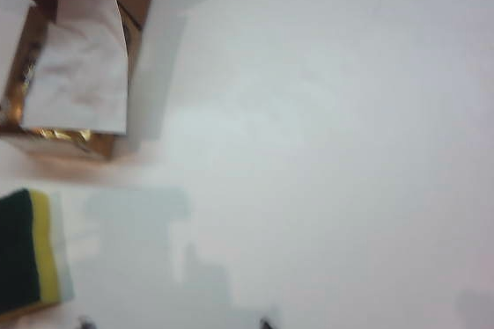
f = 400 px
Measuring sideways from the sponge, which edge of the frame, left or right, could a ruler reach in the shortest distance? left
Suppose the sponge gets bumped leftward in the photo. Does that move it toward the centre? no
